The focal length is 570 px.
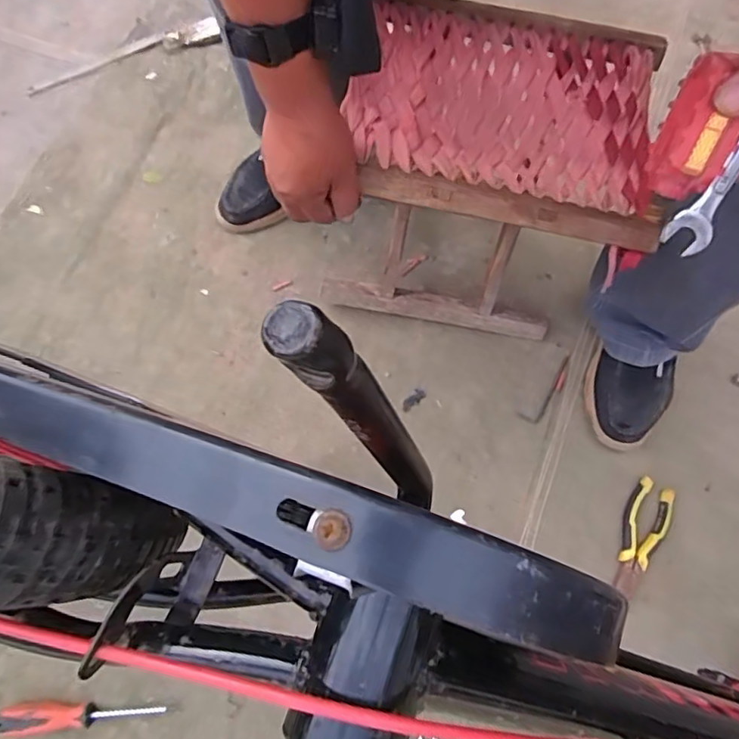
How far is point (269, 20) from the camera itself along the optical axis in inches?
14.33

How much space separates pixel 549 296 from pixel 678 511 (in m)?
0.330

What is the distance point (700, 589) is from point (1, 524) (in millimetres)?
762

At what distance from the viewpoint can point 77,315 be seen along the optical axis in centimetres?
81.1

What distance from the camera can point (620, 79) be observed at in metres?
0.568

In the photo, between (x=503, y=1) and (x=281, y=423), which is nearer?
(x=281, y=423)

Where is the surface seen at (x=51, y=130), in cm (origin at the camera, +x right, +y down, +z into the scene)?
(-52.5, -39.4, 91.6)

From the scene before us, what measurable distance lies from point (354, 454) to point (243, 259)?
0.337 meters

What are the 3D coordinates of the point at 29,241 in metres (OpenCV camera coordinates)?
(-0.521, -0.196, 0.854)

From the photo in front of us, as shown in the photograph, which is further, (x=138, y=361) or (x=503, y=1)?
(x=503, y=1)

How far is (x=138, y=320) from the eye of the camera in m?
0.819

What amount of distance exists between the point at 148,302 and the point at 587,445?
648 millimetres

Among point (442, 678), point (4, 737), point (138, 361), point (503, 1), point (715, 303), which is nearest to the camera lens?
point (442, 678)

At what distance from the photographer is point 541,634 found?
0.157 meters

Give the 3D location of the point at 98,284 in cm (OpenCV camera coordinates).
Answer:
(-40.0, -12.5, 82.7)

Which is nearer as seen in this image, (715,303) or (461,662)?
(461,662)

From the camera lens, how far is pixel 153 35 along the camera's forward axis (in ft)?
3.188

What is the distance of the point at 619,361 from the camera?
74.8 centimetres

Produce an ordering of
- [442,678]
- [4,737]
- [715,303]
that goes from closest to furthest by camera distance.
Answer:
[442,678], [715,303], [4,737]

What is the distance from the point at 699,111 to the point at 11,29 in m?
1.150

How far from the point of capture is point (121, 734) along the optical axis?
64.5 centimetres

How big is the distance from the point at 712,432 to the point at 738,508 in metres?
0.100

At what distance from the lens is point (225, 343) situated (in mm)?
804
